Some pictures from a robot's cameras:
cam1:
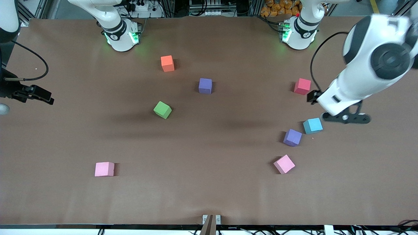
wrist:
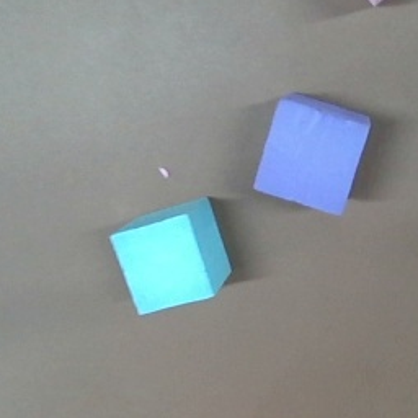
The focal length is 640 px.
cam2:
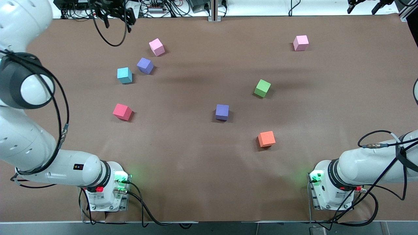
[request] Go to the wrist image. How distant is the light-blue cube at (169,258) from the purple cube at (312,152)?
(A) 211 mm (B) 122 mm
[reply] B
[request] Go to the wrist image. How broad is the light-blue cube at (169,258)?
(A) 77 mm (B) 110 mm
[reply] A
